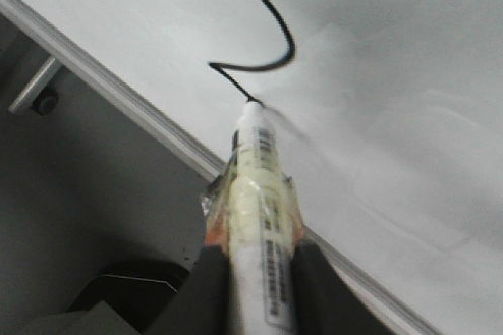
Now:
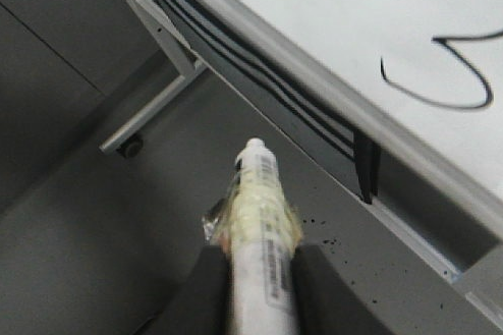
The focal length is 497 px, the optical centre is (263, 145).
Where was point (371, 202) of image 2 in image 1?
hidden
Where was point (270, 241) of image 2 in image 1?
moved
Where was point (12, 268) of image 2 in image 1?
out of view
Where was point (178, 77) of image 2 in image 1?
hidden
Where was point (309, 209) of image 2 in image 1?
hidden
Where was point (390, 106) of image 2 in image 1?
[194, 132]
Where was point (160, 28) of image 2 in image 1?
out of view
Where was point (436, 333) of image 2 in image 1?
hidden
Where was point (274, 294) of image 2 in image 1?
moved
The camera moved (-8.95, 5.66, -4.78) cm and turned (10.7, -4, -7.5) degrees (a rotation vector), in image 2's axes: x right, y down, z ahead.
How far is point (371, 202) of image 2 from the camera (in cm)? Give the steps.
Same point in image 1: hidden, so can't triangulate
Estimated depth ≈ 63.9 cm
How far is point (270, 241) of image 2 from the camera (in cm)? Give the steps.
Same point in image 1: it moved, so can't triangulate
Estimated depth ≈ 10.7 cm
